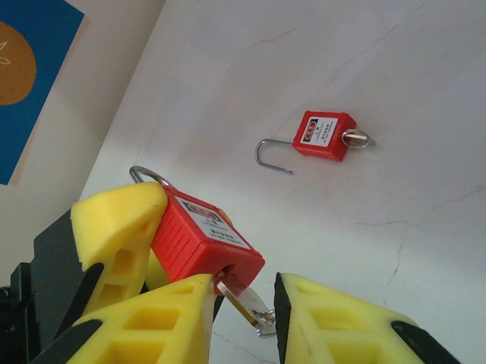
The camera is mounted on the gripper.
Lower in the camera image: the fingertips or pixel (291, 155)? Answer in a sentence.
In the camera image, the fingertips appear lower than pixel (291, 155).
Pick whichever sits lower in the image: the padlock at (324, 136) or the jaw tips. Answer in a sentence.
In the image, the jaw tips appear lower than the padlock at (324, 136).
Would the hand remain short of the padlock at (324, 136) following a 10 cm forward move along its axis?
yes
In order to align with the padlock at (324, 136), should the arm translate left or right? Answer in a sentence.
In this image, the padlock at (324, 136) sits on the gripper's right.
